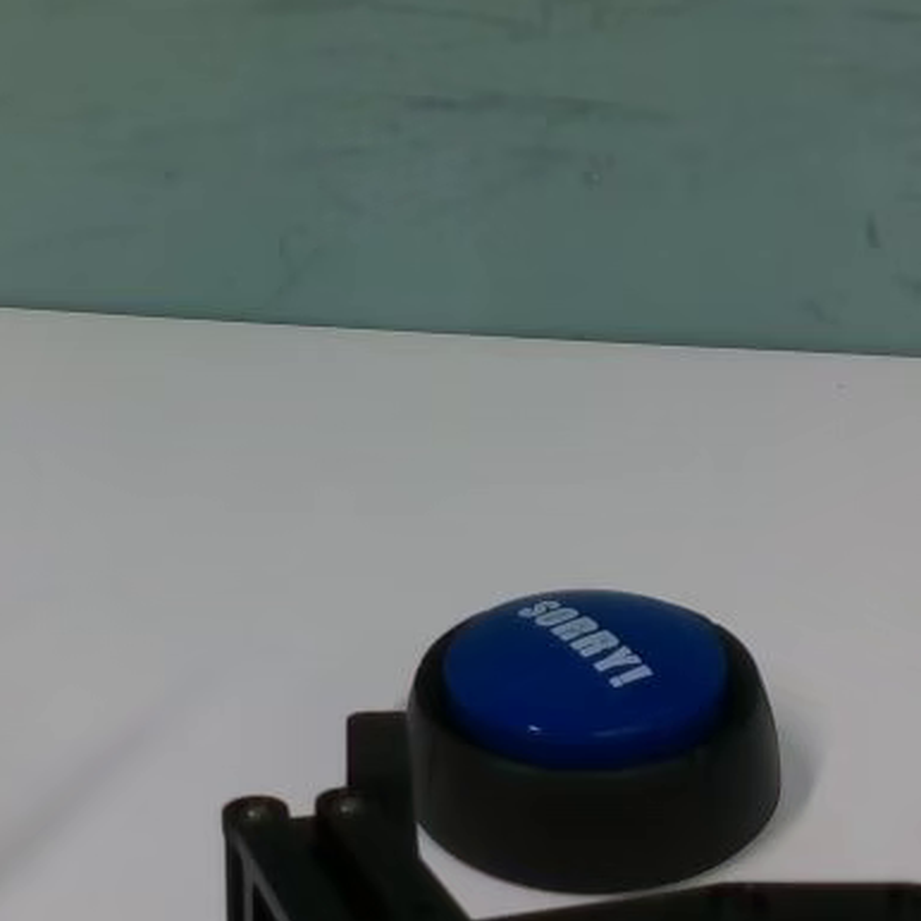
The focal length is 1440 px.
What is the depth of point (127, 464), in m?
0.568
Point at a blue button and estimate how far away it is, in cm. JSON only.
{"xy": [564, 681], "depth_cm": 31.5}
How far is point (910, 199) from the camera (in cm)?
55.0
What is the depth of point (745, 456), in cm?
51.3
